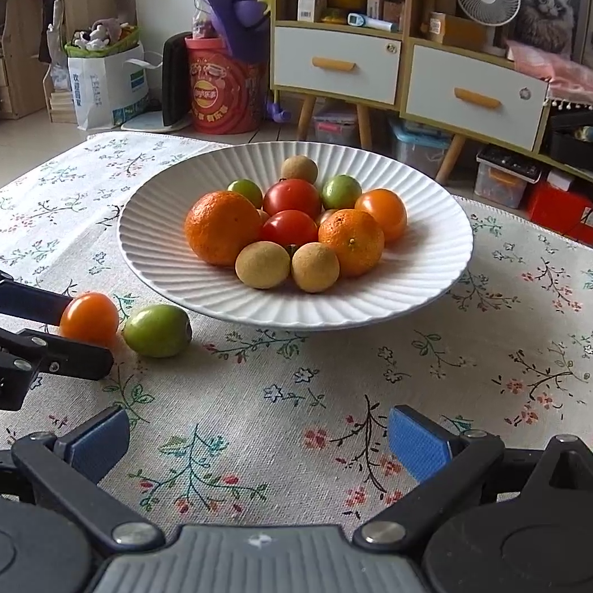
> i wonder if the large orange at (222, 223) is wider than 9 centimetres
Return a boolean.
false
> Compute the depth of the orange tomato at (90, 319) in camera coordinates. [centimeters]
20.2
> Judging from the image, how far is the orange tomato at (90, 319) from the large orange at (222, 223) (centimeters)?
8.3
